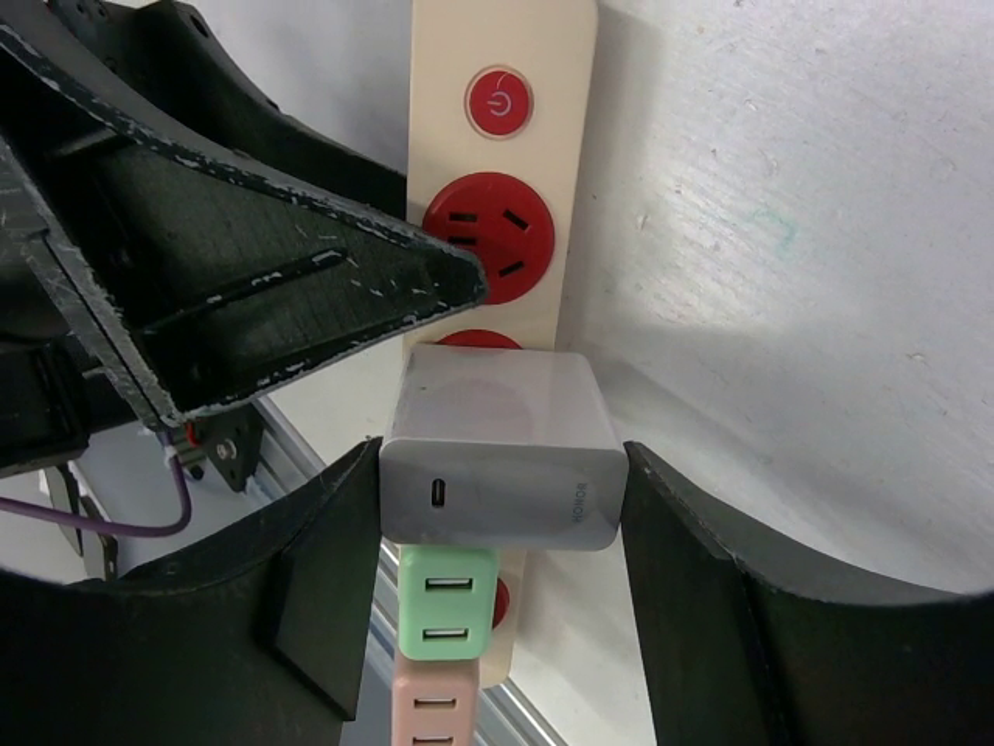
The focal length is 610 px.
Side to side, the width of the white cube-shaped plastic charger plug is about 5.2 centimetres.
The white cube-shaped plastic charger plug appears at a camera distance of 13.1 centimetres.
